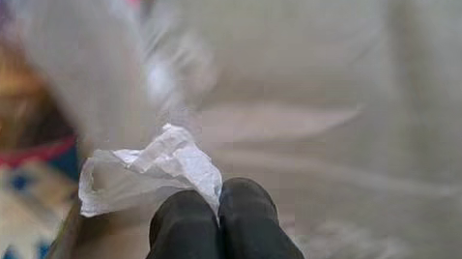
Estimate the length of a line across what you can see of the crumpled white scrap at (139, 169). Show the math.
True size ~ 4.2 cm
Endpoints: (82, 171), (216, 167)
Size in pixels = sqrt((216 - 82)**2 + (171 - 167)**2) = 134 px
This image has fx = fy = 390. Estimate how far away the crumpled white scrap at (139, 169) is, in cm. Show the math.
Distance = focal length * true size / size in pixels = 390 * 4.2 / 134 = 12.2 cm
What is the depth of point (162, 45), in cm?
14.6
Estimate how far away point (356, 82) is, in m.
0.164
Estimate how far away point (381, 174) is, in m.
0.161
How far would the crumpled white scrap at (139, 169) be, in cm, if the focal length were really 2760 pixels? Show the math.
Distance = focal length * true size / size in pixels = 2760 * 4.2 / 134 = 86.5 cm
